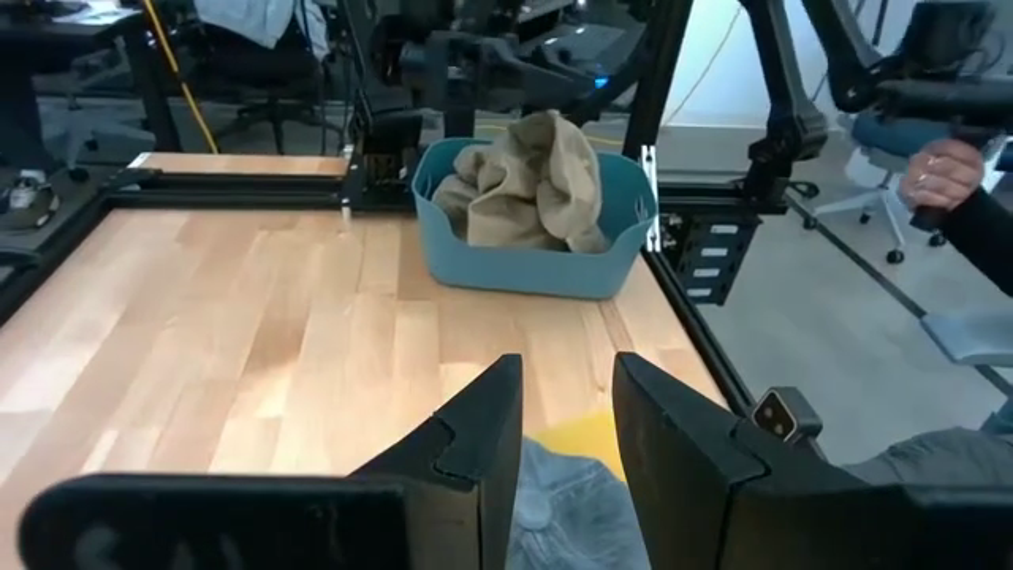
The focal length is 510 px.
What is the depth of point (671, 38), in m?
0.663
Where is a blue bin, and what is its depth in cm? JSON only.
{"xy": [524, 260], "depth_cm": 57.3}
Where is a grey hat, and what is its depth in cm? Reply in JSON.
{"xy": [554, 505], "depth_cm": 20.5}
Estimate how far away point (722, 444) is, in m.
0.066
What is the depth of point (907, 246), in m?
2.535
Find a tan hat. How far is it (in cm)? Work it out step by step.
Position in the image: (532, 179)
Edge pixels: (442, 181), (600, 181)
Span in pixels = 600 − 442 = 158 px
Physical span ≈ 18.8 cm
Distance = focal length × physical span ÷ span in pixels = 510 × 18.8 ÷ 158 = 60.7 cm
